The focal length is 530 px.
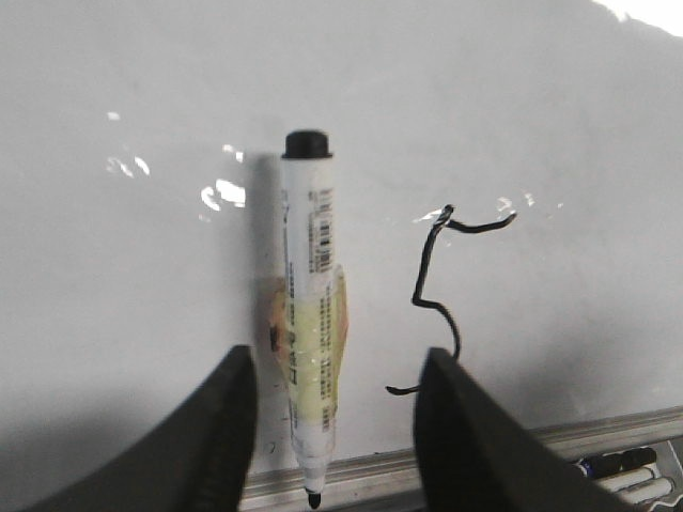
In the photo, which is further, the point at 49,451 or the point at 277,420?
the point at 277,420

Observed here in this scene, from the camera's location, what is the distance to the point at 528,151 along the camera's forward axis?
217 mm

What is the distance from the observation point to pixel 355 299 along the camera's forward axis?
0.663 feet

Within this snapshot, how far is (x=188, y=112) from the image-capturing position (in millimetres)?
156

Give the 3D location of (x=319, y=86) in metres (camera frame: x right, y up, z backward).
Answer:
(-0.007, 0.056, -0.171)

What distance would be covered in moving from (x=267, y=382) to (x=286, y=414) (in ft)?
0.057

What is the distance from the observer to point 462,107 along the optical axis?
0.197m

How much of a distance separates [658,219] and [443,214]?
0.132 metres

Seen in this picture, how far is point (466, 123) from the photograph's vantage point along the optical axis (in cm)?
20.0

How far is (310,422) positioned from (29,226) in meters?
0.108

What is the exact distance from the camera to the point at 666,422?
1.074ft

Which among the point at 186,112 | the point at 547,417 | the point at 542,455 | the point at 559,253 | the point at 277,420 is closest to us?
the point at 542,455

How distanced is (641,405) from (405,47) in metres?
0.255

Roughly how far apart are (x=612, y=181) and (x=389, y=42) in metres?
0.133

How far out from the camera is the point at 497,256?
0.227 metres

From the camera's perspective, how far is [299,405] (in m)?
0.183

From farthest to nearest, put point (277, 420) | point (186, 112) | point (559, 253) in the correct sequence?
point (559, 253) → point (277, 420) → point (186, 112)

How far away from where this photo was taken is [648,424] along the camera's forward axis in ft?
1.047

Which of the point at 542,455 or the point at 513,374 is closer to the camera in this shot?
the point at 542,455

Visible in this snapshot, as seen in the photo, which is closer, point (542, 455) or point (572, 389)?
point (542, 455)

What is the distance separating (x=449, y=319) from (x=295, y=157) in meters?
0.109

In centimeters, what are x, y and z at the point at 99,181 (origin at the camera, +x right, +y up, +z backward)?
(-7.0, 2.2, -15.2)

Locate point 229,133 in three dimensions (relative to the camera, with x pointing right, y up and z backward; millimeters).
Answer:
(-35, 38, -163)
